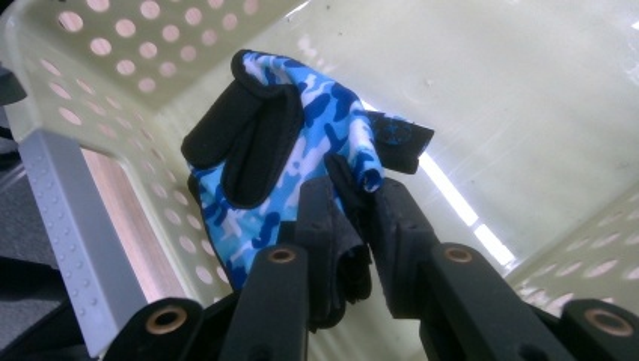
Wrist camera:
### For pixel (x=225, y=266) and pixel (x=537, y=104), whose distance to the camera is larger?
Pixel (x=537, y=104)

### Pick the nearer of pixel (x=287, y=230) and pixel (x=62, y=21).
Pixel (x=287, y=230)

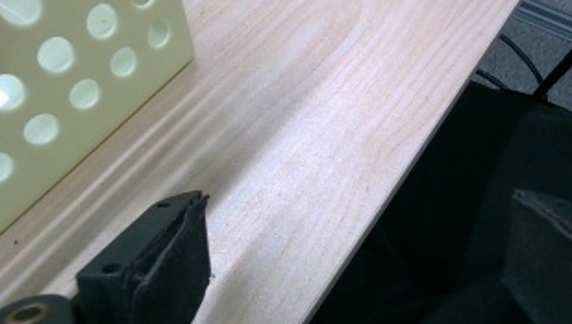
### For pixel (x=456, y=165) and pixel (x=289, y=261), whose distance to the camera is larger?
Pixel (x=456, y=165)

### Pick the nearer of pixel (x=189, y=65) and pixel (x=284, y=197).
Pixel (x=284, y=197)

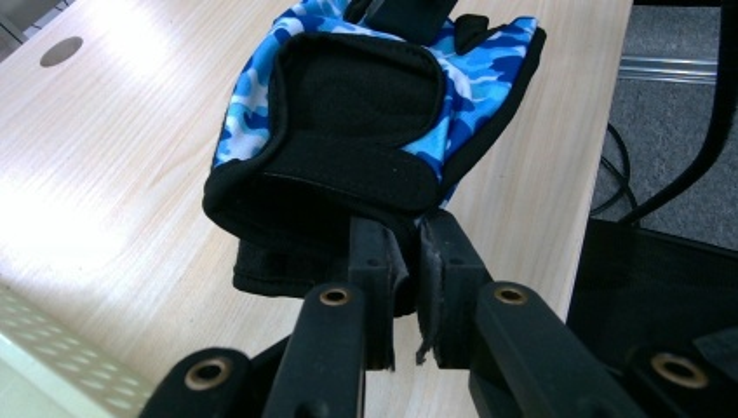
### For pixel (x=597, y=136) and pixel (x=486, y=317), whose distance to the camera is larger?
Pixel (x=597, y=136)

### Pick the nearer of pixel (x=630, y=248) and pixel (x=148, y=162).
Pixel (x=148, y=162)

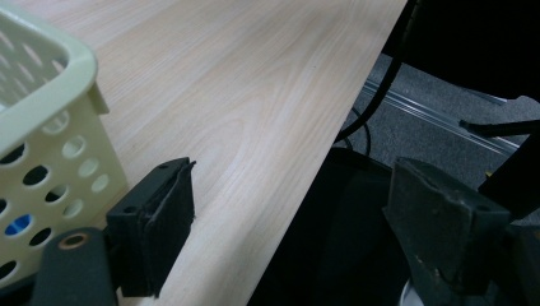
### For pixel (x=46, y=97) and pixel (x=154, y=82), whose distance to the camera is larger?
Pixel (x=154, y=82)

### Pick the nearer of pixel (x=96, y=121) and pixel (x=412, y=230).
Pixel (x=412, y=230)

